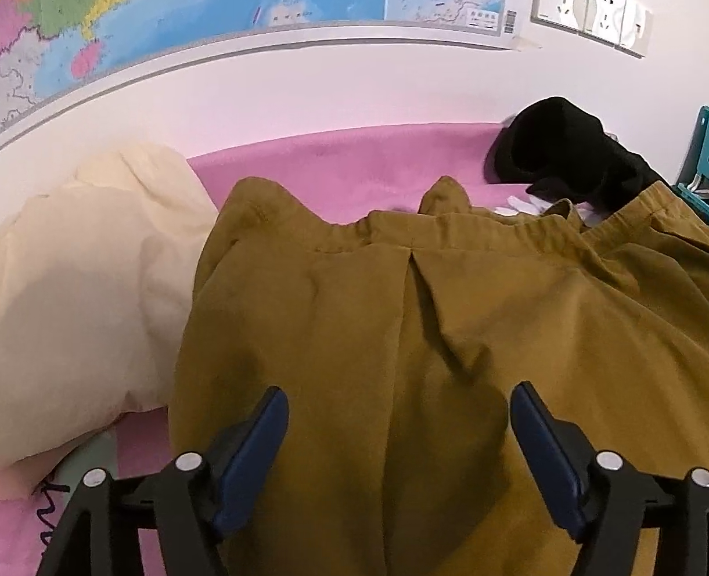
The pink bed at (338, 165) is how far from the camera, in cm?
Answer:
Approx. 34.9cm.
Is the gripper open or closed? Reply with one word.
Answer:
Open
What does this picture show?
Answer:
A two-fingered gripper faces a brown garment draped in front of a pink surface, with a cream cushion-like item on the left, a black cloth item on the right, and a map and sockets on the white wall behind.
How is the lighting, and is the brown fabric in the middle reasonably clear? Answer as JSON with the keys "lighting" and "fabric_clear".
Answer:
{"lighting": "bright indoor light", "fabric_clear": true}
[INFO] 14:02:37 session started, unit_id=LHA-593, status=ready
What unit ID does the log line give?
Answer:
The unit ID is LHA-593.
